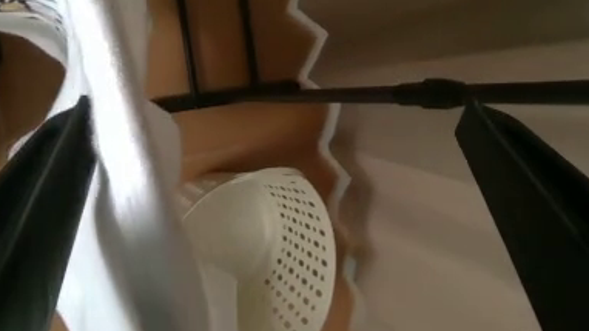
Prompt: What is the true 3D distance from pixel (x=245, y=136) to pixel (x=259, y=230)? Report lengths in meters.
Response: 0.24

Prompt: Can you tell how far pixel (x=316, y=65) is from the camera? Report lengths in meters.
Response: 1.31

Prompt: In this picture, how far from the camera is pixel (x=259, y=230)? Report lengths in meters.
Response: 1.27

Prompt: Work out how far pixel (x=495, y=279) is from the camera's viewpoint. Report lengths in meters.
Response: 0.95

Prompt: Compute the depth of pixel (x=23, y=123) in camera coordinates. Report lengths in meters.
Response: 1.02

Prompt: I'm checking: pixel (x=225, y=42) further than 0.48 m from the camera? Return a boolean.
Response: True

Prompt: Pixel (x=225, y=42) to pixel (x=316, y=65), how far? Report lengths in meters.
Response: 0.26

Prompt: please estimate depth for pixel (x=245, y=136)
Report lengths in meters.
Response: 1.24

